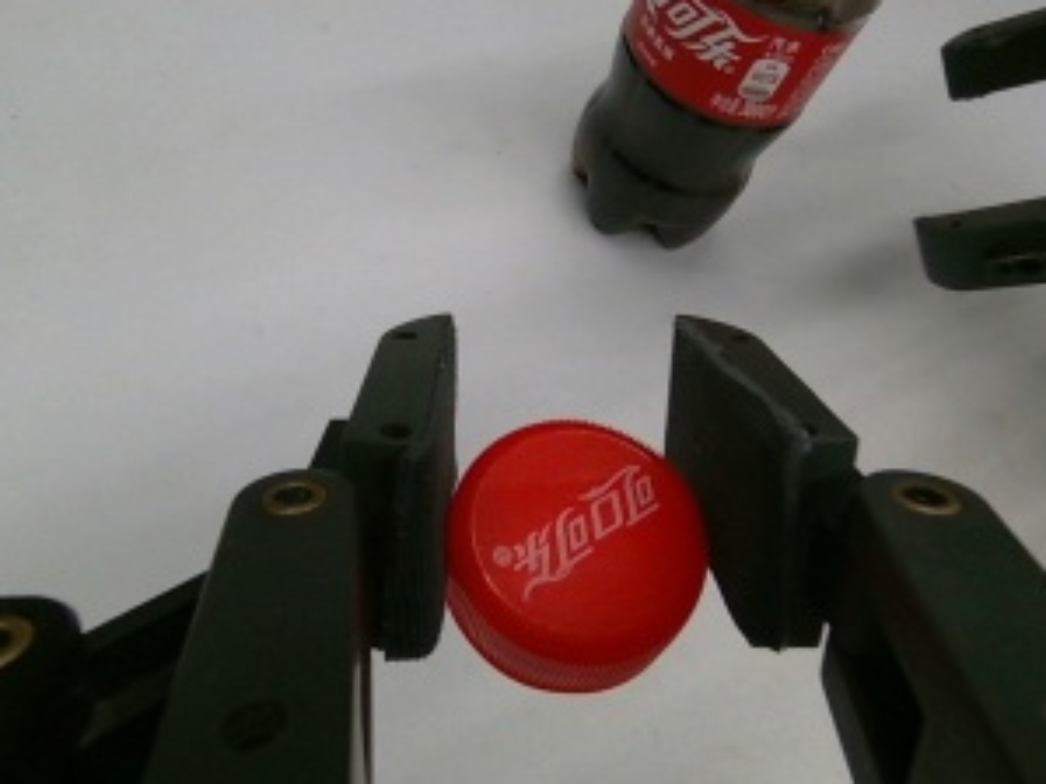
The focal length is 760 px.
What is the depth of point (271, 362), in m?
0.218
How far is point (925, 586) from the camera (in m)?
0.062
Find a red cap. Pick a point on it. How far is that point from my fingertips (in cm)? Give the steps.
Where the fingertips would meet: pixel (579, 418), depth ≈ 11.2 cm
Red cap: pixel (575, 551), depth ≈ 8.8 cm
Ahead = object depth − fingertip depth = 8.8 − 11.2 = -2.4 cm
Right of the fingertips ≈ -0.3 cm
Down from the fingertips ≈ 1.4 cm
Total distance = √(ahead² + right² + down²) = √((-2.4)² + (-0.3)² + 1.4²) = 2.8 cm
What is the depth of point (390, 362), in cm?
9.6
